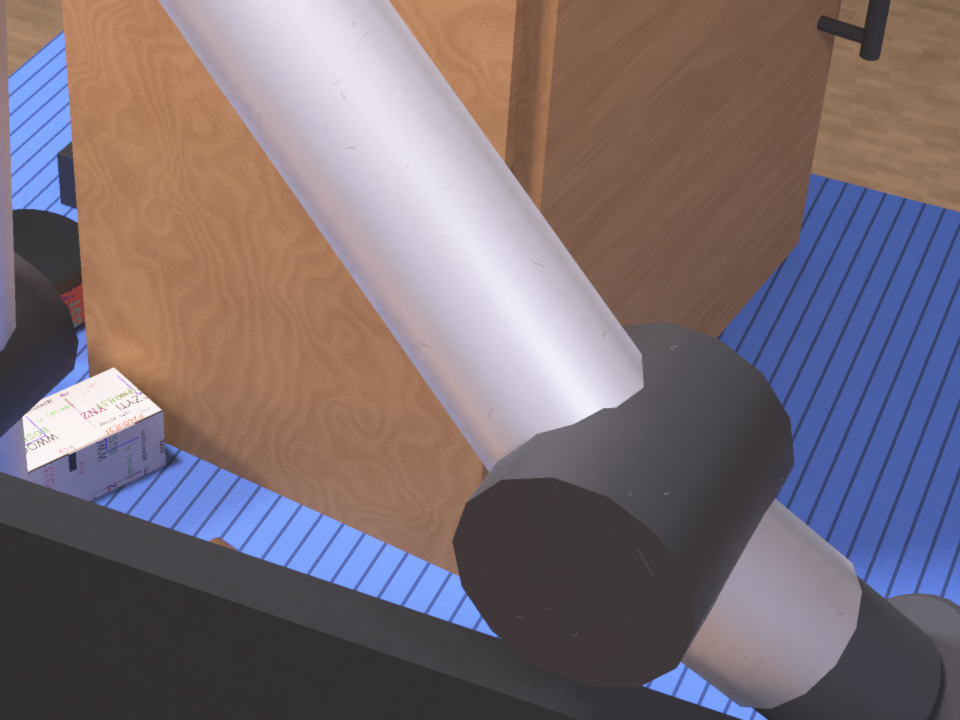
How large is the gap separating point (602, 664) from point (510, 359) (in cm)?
8.4

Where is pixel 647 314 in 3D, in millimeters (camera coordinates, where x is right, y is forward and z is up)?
(83, 1066, 22)

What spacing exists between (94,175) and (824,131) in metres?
2.014

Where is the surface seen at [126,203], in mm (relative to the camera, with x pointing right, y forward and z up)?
(-166, 1016, 74)

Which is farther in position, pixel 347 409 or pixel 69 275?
pixel 69 275

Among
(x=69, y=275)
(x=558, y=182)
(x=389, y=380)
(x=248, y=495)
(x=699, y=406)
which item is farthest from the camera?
(x=69, y=275)

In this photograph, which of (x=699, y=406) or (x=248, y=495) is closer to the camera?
(x=699, y=406)

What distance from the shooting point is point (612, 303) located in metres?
1.015

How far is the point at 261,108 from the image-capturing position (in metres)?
0.581

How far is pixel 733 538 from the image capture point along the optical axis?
22.18 inches

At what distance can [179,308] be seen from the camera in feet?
3.399

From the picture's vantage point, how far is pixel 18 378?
81.9cm

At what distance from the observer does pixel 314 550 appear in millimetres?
1040

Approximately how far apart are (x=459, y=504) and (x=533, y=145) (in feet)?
0.663

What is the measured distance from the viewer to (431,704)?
2.081 feet

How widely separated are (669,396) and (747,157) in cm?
56.8

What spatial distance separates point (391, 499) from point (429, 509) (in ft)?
0.070

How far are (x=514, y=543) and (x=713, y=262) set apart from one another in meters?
0.591

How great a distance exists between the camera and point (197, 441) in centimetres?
108.2

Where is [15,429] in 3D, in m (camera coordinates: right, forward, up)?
(-0.181, 0.844, -0.027)

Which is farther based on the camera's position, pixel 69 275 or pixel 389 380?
pixel 69 275

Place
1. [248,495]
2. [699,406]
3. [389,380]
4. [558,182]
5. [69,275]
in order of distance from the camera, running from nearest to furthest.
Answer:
[699,406] → [558,182] → [389,380] → [248,495] → [69,275]

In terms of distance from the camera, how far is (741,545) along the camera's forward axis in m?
0.570
